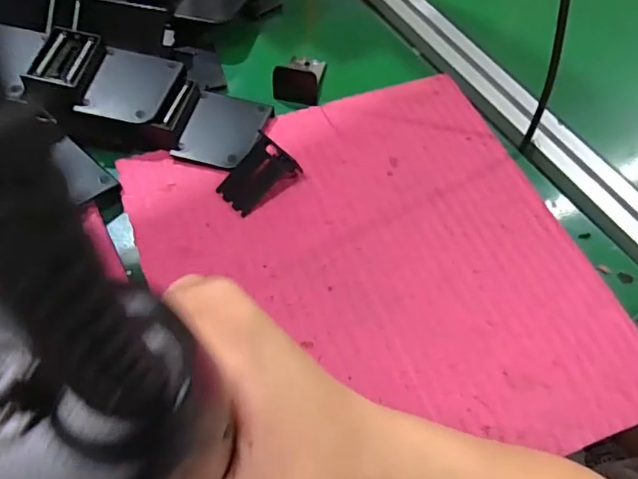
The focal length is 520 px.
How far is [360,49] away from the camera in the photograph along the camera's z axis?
0.512m

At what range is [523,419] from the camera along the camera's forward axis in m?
0.322

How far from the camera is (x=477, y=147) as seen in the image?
1.416ft

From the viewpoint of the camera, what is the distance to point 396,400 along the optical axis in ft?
1.062

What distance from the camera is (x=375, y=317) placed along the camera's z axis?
351 mm

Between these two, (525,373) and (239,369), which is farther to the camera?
(525,373)

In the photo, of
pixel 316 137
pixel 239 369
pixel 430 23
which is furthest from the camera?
pixel 430 23

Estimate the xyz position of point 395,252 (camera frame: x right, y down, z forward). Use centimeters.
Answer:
(5.6, 1.0, 37.8)

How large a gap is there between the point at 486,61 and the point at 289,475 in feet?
1.527

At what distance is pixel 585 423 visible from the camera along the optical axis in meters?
0.325

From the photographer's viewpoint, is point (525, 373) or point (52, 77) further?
point (52, 77)

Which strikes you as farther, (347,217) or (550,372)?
(347,217)

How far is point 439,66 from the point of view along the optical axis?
19.68 inches

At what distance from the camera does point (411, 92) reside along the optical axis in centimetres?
46.5

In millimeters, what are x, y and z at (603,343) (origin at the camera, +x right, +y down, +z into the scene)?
(192, 70, 346)

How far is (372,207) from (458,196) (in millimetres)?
68

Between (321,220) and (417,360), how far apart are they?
12.5cm

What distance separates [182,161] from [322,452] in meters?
0.315

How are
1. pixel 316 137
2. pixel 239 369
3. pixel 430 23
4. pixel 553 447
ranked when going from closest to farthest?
pixel 239 369 → pixel 553 447 → pixel 316 137 → pixel 430 23

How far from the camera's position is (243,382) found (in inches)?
5.24

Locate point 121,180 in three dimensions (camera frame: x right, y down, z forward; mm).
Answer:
(-151, -45, 405)

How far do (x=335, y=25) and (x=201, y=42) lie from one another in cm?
13.4

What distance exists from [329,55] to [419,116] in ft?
0.393
